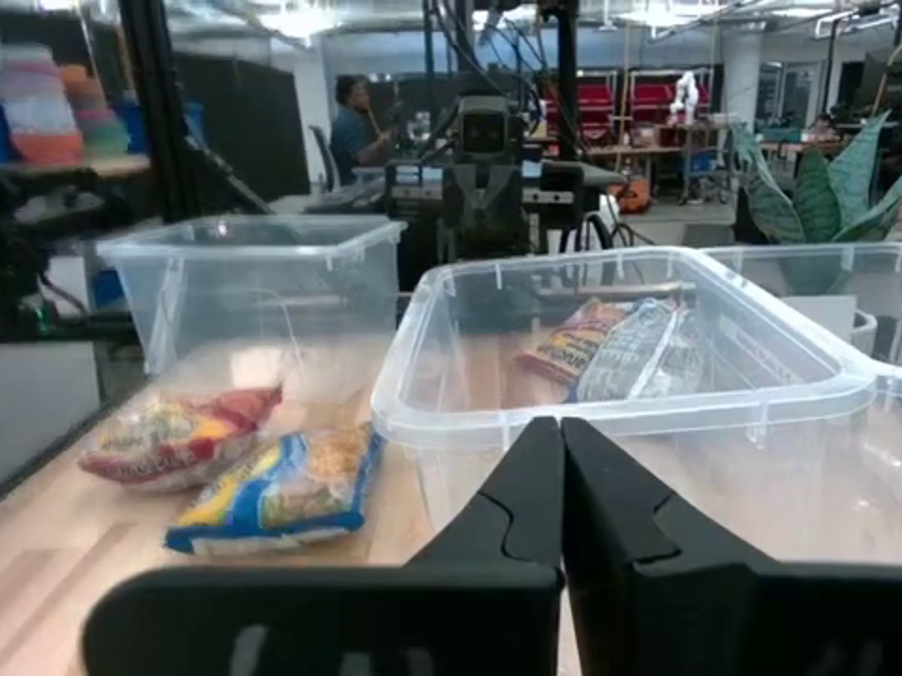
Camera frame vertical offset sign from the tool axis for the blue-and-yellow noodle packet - Down.
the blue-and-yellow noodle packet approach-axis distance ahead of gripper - 20.3 centimeters.
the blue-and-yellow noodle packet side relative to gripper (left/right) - Left.
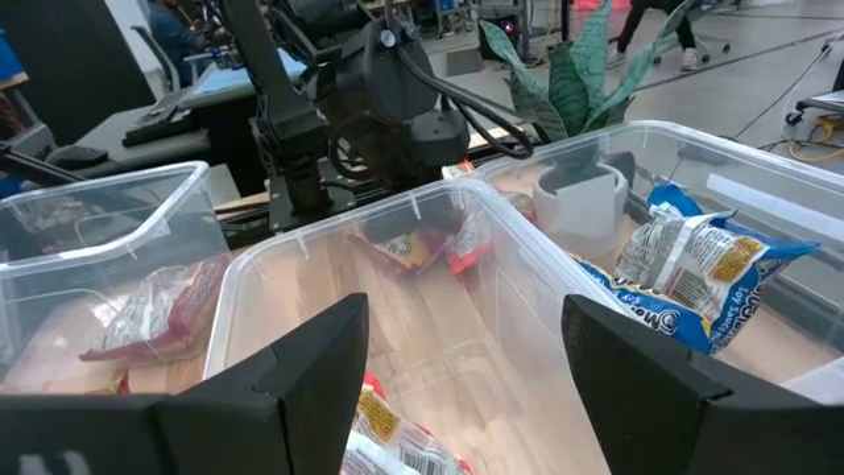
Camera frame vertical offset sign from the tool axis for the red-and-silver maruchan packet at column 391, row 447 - Down.
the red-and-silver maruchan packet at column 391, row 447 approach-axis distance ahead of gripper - 6.7 centimeters.
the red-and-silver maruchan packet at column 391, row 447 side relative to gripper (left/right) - Left.
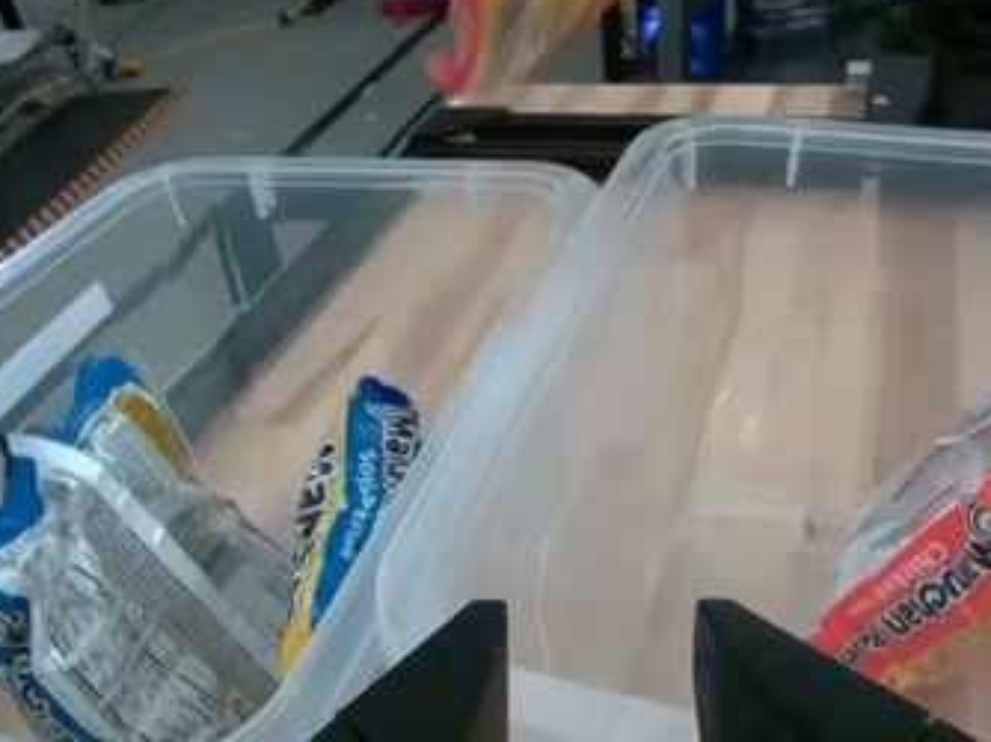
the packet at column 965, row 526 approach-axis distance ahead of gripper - 14.5 centimeters.
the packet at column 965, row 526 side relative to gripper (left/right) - Right.
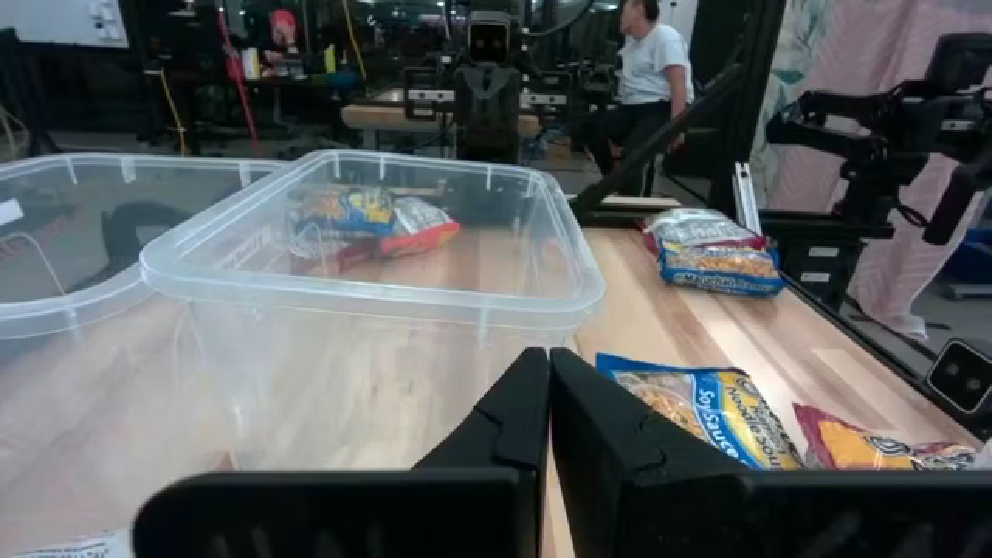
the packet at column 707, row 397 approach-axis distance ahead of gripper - 18.3 centimeters.
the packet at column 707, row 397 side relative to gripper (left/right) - Right.
